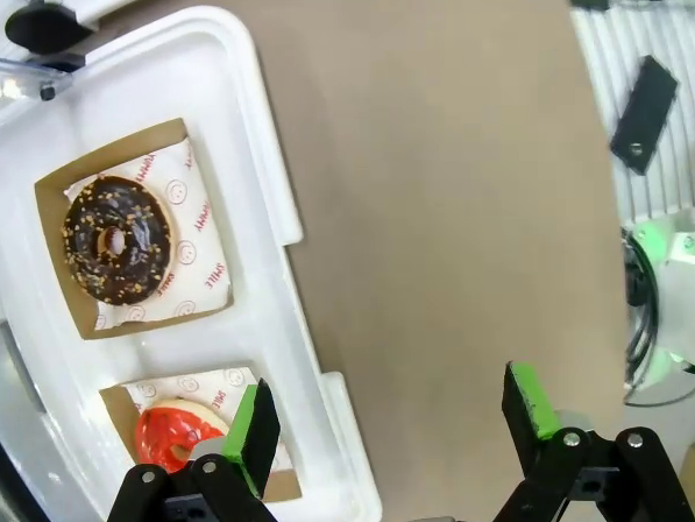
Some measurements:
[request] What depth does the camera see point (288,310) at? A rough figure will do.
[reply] 30 cm
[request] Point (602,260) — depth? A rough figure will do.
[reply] 30 cm
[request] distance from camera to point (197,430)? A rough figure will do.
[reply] 30 cm
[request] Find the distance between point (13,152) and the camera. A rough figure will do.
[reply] 28 cm
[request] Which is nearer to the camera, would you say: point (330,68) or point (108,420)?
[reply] Point (330,68)
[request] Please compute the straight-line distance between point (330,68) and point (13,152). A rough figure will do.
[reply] 29 cm
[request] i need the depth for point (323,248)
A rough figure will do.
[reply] 30 cm
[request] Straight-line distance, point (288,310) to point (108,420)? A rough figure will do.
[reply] 21 cm
